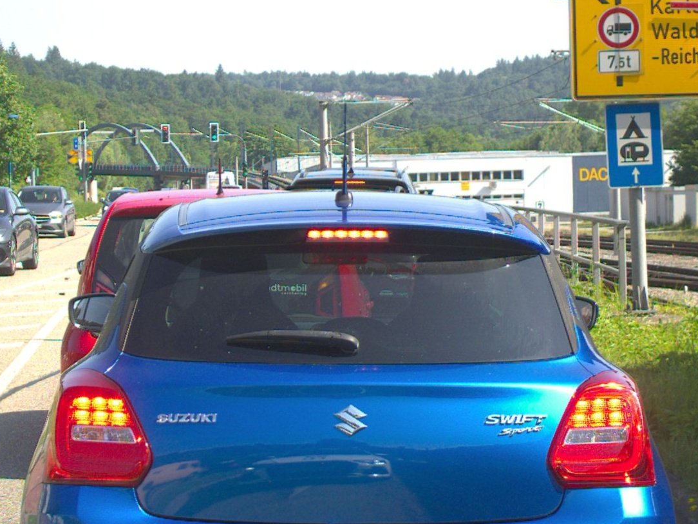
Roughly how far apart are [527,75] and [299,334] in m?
14.1

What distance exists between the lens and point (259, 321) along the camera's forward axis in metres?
6.86

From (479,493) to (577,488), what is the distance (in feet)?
0.80

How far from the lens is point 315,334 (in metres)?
5.63

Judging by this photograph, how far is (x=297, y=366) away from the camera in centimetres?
559

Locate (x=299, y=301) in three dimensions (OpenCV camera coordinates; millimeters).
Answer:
(-127, 100, 5606)

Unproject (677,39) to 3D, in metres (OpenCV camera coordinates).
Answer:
(2.88, -1.94, 19.49)

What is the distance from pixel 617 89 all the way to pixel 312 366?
14291mm

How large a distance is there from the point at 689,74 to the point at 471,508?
1442 centimetres

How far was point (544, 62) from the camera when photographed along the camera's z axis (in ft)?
64.4

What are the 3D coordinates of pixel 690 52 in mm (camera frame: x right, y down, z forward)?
(2998, -1828, 19491)

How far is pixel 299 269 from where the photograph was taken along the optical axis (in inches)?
221

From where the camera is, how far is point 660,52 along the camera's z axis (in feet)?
64.0

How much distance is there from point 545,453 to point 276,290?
1.45m

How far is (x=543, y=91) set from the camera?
19865mm

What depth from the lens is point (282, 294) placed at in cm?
604

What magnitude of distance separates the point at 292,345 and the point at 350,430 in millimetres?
1583

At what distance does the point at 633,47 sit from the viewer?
19490mm
